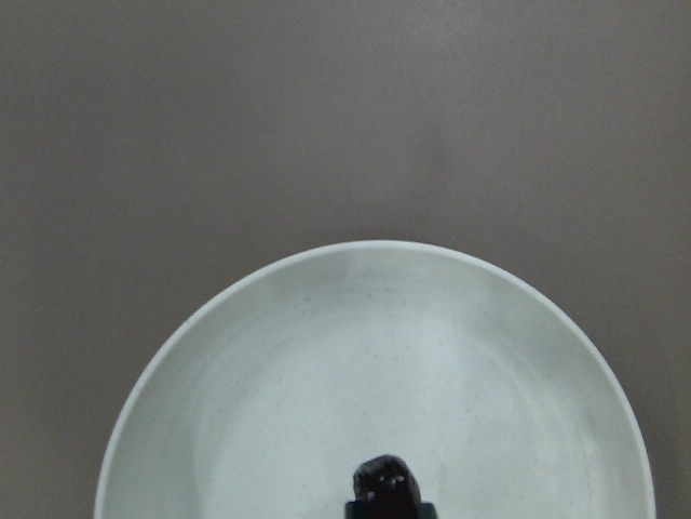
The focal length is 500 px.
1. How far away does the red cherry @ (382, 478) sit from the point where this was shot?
~0.140 m
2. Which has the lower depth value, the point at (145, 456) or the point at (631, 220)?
the point at (145, 456)
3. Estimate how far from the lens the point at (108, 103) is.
~0.213 m
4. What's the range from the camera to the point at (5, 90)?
~0.211 m
